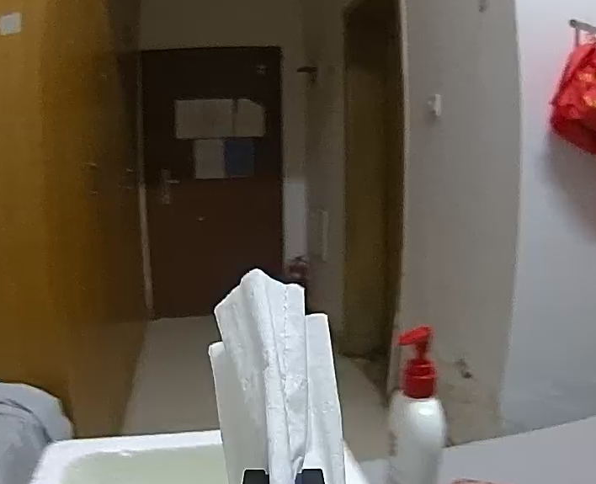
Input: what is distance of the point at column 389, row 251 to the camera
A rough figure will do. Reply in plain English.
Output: The point at column 389, row 251 sits about 2.7 metres away.
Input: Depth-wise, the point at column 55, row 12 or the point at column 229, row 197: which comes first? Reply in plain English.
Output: Closer: the point at column 55, row 12
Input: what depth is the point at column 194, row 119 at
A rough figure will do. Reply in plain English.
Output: 3.8 metres.
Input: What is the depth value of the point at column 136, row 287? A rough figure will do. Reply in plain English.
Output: Roughly 3.1 metres from the viewpoint.
